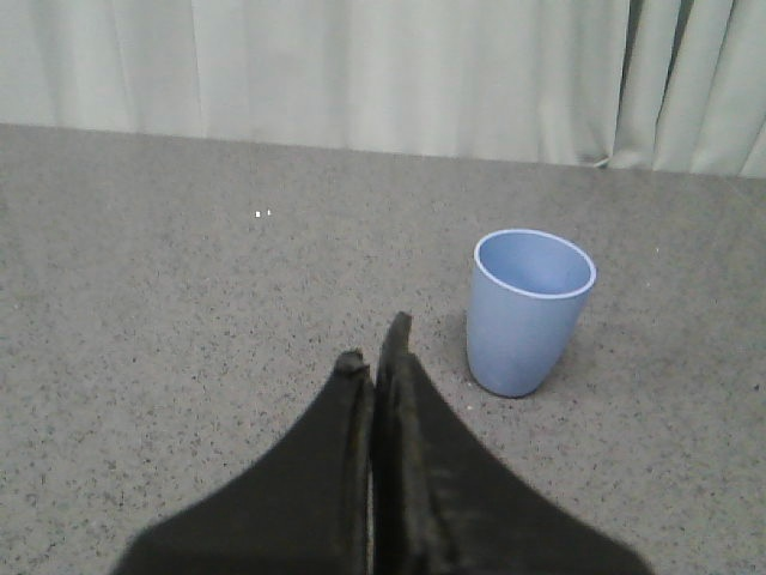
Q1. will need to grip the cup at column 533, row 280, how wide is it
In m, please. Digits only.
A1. 0.070

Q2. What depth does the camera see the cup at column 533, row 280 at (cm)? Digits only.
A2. 43.5

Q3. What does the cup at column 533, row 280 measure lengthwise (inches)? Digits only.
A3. 4.7

